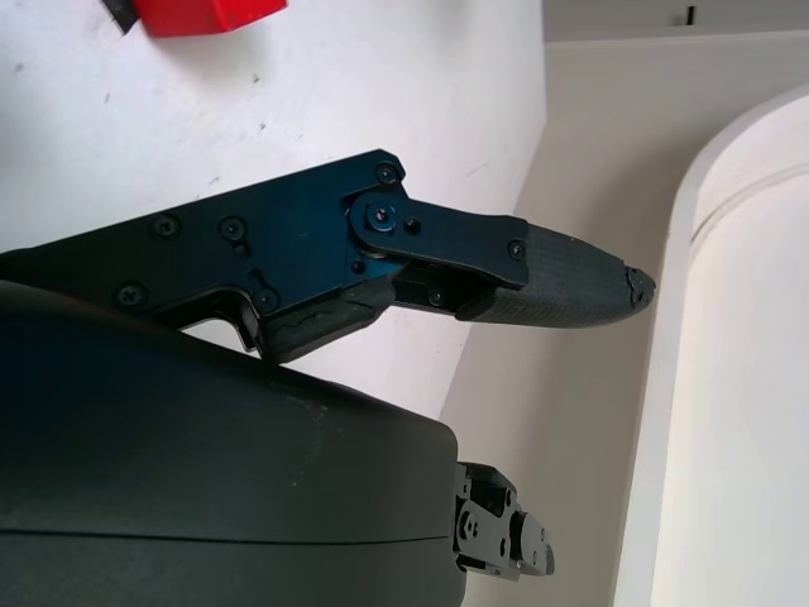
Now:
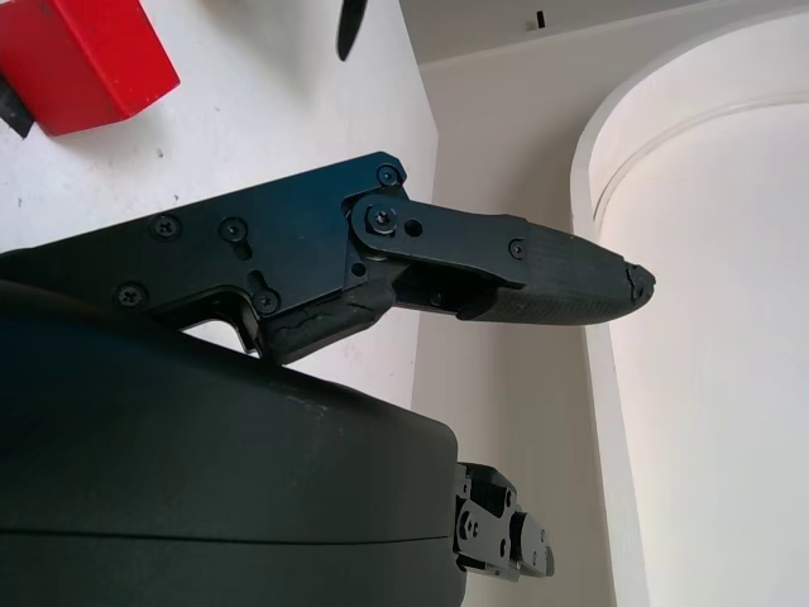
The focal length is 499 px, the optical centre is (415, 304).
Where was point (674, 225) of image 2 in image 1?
[781, 270]
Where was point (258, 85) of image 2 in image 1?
[371, 28]
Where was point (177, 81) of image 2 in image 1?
[284, 3]
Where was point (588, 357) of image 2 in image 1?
[645, 386]
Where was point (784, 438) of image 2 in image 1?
out of view
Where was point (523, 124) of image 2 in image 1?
[641, 126]
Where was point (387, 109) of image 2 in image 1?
[500, 81]
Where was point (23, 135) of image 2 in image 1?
[124, 31]
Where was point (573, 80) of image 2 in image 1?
[709, 89]
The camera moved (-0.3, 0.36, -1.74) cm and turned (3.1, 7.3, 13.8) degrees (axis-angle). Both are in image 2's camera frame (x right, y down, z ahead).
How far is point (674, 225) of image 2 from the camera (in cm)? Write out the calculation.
Match in image 1: (781, 270)
Lens distortion: small
Without the rotation = (781, 270) rotated by (-3.1, -7.3, -13.8) degrees = (676, 227)
Disparity in x = 676 - 674 = 2 px, too small to triangulate
Estimated depth ≈ 90.0 cm
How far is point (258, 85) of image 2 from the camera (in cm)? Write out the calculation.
Match in image 1: (371, 28)
Lens distortion: small
Without the rotation = (371, 28) rotated by (-3.1, -7.3, -13.8) degrees = (247, 81)
Disparity in x = 247 - 258 = -11 px
Pixels from centre = 247 - 415 = -168 px
Depth = (focal length · move right - pixels from centre · move ahead) / disparity = (499 · (-0.3) - (-168) · (-1.74)) / (-11) = (-149.7 - 292.32) / (-11) = -442.02 / (-11) = 40.2 cm
